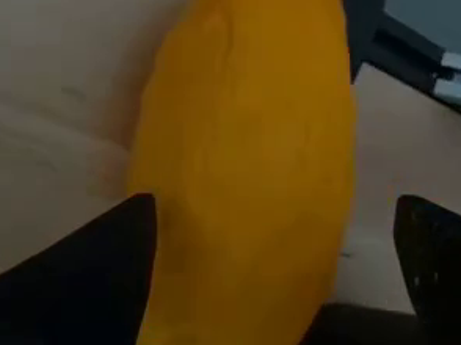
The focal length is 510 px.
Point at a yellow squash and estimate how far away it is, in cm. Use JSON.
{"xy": [245, 130], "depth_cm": 10.9}
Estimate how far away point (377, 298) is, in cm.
18.6
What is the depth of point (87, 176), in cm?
14.1
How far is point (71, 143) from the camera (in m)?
0.139
